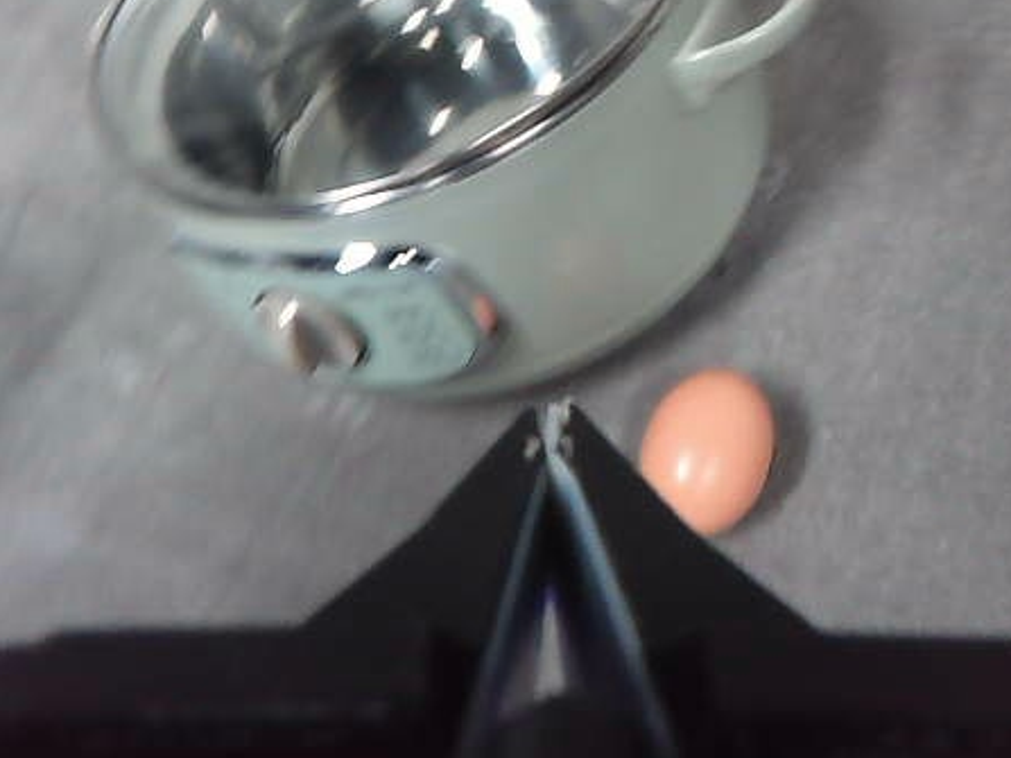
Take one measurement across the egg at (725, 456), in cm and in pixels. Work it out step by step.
Actual size ≈ 4.5 cm
Endpoints: (663, 394), (761, 492)
Size in pixels = √((761 - 663)² + (492 - 394)²) = 139 px
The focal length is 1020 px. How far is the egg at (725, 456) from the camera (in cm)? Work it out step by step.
Depth = focal length · actual size / size in pixels = 1020 · 4.5 / 139 = 33.0 cm
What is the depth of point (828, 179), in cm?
43.0
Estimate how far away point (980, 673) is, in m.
0.056
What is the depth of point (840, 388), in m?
0.371
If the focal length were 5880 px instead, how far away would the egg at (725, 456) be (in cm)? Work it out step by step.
Depth = focal length · actual size / size in pixels = 5880 · 4.5 / 139 = 190.4 cm
